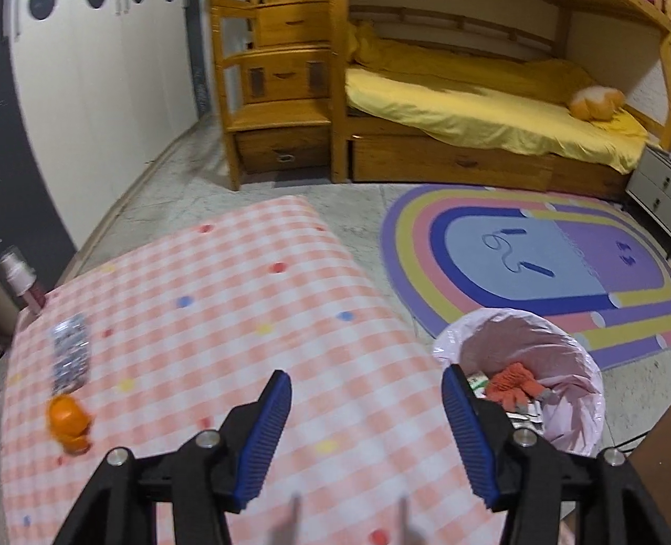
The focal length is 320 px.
What's the camera-distance offset of point (388, 52) beyond point (255, 374)?
149.7 centimeters more distance.
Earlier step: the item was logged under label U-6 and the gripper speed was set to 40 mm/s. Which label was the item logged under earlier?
The item was logged under label U-6.
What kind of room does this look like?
It looks like a bedroom with a wooden bunk bed.
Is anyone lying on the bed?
No, nobody is lying on the bed.
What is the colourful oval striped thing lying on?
the floor
Check which of the spot at (514, 381) and the pink checked table at (199, 322) is farther from the camera.
The spot at (514, 381) is the farther one.
What distance is point (607, 124) from the camera at?
The depth is 124.7 centimeters.
